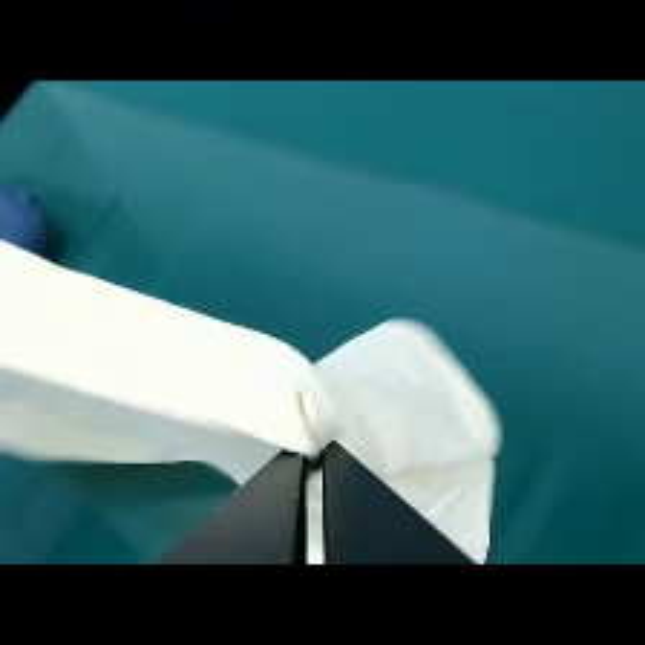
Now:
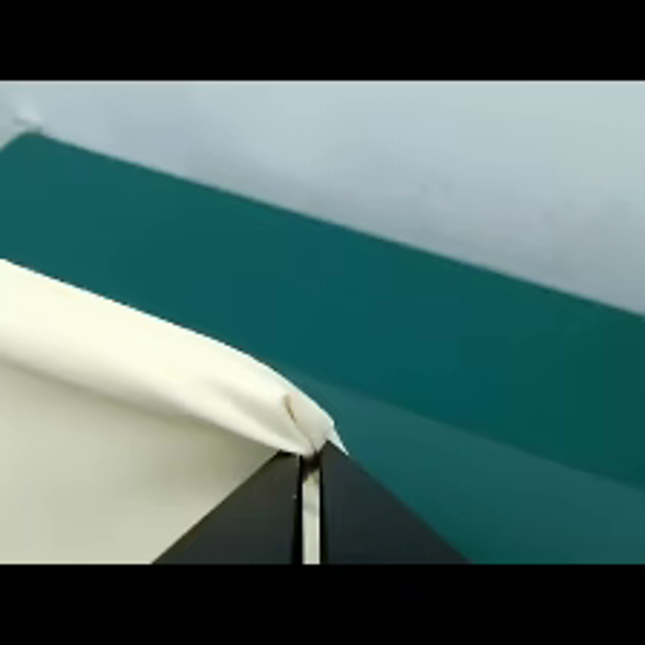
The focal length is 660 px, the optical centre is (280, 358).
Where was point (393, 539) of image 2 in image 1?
on the gripper
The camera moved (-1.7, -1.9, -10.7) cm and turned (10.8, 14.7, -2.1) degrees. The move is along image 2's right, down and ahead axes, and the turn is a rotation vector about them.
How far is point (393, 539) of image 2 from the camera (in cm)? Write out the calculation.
Match in image 1: it moves with the camera, so can't triangulate
Depth by eye ≈ 11.2 cm
